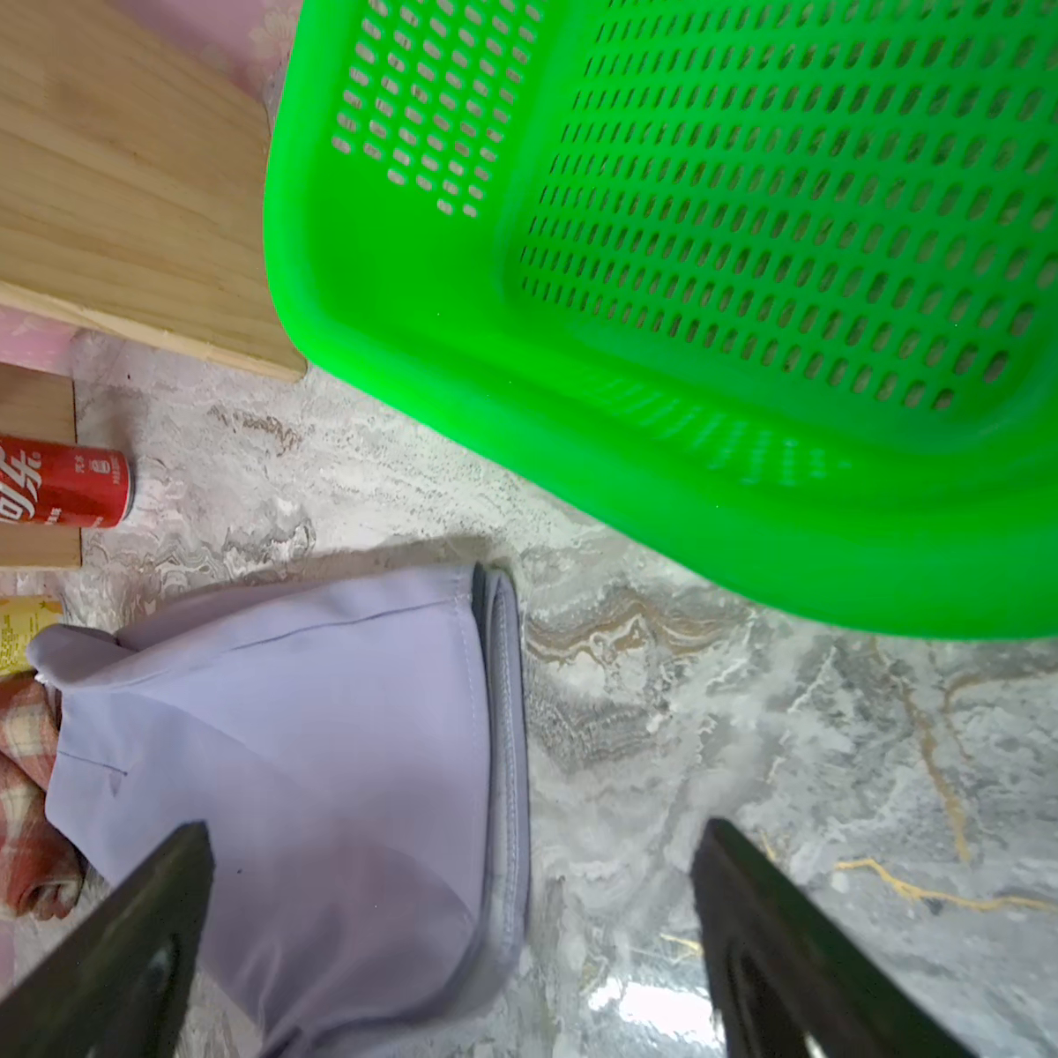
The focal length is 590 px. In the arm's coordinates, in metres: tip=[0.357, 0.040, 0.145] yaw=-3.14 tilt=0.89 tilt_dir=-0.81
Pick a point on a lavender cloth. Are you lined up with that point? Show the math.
Lavender cloth: at (286, 711)
Going straight down, the gripper lands at: (713, 729)
Error right in the image ~ -0.235 m
Error up in the image ~ -0.020 m (measured parallel to the ground, though from here the point appears above the landing spot)
Image right, in the arm's axes = (cos(yaw), sin(yaw)) = (cos(-3.14), sin(-3.14)) = (-1.000, -0.002)
Image up, in the arm's axes = (-sin(yaw), cos(yaw)) = (0.002, -1.000)
Move = error right * image right + error up * image up = -0.235 * (-1.000, -0.002) + (-0.020) * (0.002, -1.000) = (0.235, 0.020) m
New position = tip + move = (0.357, 0.040) + (0.235, 0.020) = (0.592, 0.060) m
Length of the move = sqrt(0.235**2 + 0.020**2) = 0.236 m
Lined up (within 0.02 m)? 0.236 >= 0.02, so no
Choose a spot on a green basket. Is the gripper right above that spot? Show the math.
Green basket: at (839, 280)
Going straight down, the gripper lands at: (713, 729)
Error right in the image ~ 0.045 m
Error up in the image ~ 0.126 m
Image right, in the arm's axes = (cos(yaw), sin(yaw)) = (cos(-3.14), sin(-3.14)) = (-1.000, -0.002)
Image up, in the arm's axes = (-sin(yaw), cos(yaw)) = (0.002, -1.000)
Move = error right * image right + error up * image up = 0.045 * (-1.000, -0.002) + 0.126 * (0.002, -1.000) = (-0.045, -0.126) m
New position = tip + move = (0.357, 0.040) + (-0.045, -0.126) = (0.312, -0.086) m
Length of the move = sqrt((-0.045)**2 + (-0.126)**2) = 0.134 m
Lined up (within 0.02 m)? 0.134 >= 0.02, so no
